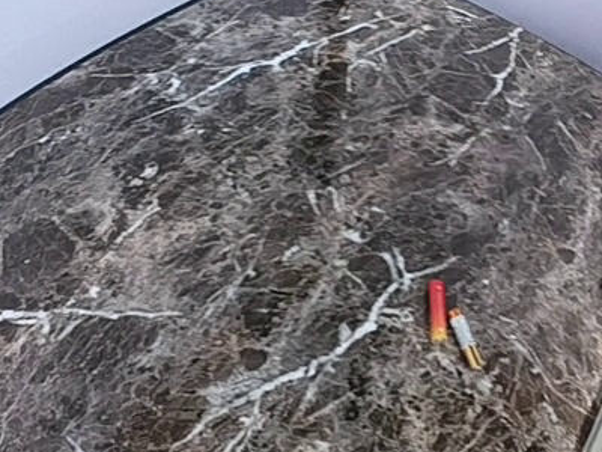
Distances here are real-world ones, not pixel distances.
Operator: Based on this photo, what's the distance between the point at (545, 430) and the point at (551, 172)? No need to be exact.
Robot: 9in
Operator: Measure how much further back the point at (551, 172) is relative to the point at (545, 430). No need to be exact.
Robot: 5in
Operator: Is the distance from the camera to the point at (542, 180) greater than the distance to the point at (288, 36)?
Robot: no
